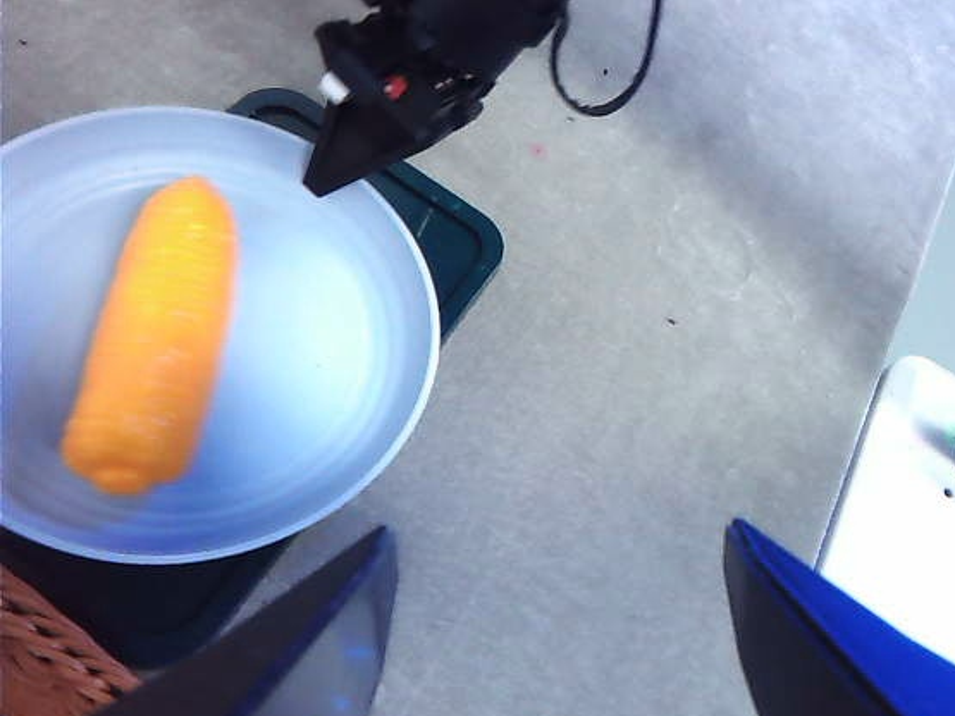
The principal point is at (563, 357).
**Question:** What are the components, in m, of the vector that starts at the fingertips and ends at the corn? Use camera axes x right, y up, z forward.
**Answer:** [-0.159, 0.030, 0.180]

